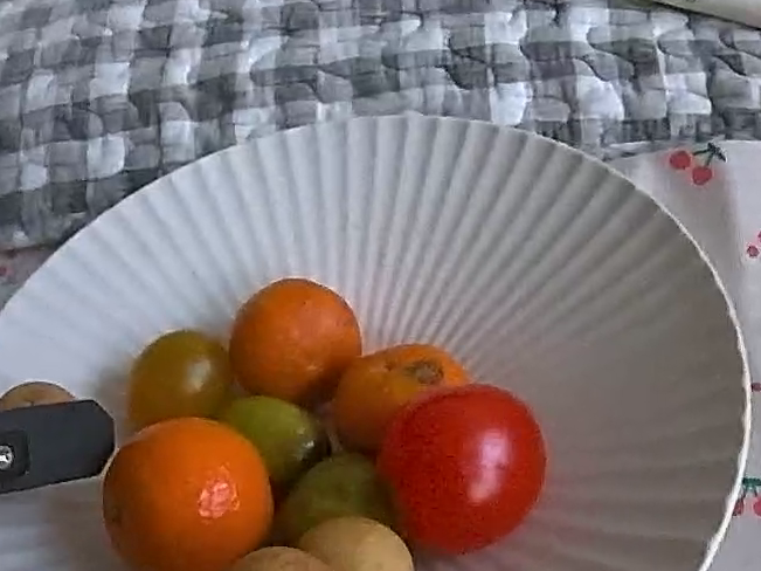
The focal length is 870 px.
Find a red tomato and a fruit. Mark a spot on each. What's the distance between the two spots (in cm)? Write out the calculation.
Red tomato: pixel (463, 454), depth ≈ 18.2 cm
Fruit: pixel (184, 492), depth ≈ 19.1 cm
Offset in the image plane ≈ 6.1 cm
Depth offset = 19.1 - 18.2 = 0.9 cm
Total distance = √(offset in the image plane² + depth offset²) = √(6.1² + 0.9²) = 6.2 cm
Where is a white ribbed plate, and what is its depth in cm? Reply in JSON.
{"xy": [489, 242], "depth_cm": 24.6}
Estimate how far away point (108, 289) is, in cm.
27.2
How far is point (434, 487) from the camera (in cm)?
18.4
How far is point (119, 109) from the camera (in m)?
0.323
